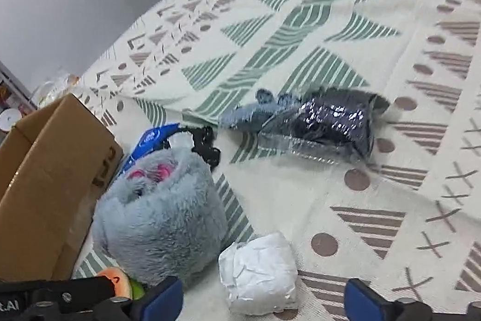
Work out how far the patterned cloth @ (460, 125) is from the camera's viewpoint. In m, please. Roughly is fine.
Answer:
0.22
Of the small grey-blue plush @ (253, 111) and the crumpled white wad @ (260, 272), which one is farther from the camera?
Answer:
small grey-blue plush
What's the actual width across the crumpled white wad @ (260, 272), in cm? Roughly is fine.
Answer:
4
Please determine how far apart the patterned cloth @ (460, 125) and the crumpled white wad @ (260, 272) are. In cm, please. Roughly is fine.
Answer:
18
